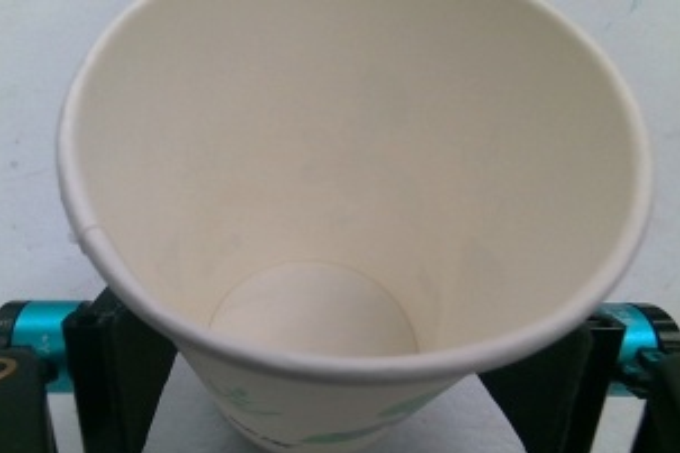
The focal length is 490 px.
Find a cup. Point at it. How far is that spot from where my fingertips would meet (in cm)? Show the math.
Where the fingertips would meet: at (317, 300), depth ≈ 11.4 cm
Cup: at (340, 169), depth ≈ 9.6 cm
Forward = object depth - fingertip depth = 9.6 - 11.4 = -1.8 cm
Right of the fingertips ≈ 0.3 cm
Down from the fingertips ≈ -2.7 cm
Total distance = √(forward² + right² + down²) = √((-1.8)² + 0.3² + (-2.7)²) = 3.3 cm
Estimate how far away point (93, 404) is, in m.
0.08
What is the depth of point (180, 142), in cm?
7.6
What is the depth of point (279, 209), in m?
0.10
